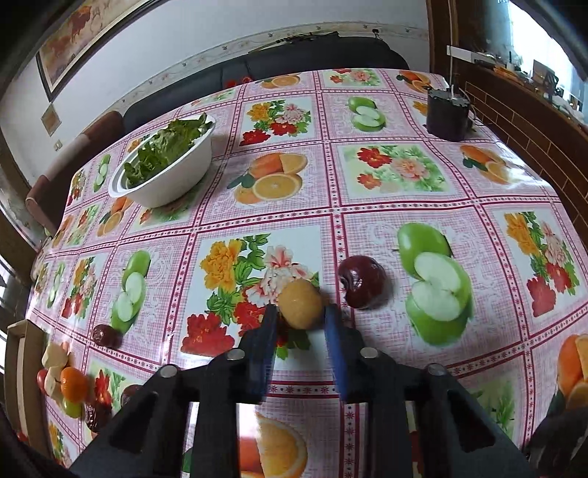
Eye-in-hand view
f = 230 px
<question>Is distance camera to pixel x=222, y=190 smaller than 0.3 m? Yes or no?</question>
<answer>Yes.</answer>
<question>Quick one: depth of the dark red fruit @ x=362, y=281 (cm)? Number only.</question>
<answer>11.5</answer>
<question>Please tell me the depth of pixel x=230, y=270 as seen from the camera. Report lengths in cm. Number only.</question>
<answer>15.9</answer>
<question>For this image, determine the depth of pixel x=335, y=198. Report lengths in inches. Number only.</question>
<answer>7.1</answer>
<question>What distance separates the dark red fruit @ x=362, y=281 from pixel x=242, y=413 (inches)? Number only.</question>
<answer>4.0</answer>
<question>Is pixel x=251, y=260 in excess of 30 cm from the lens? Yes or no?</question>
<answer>No.</answer>
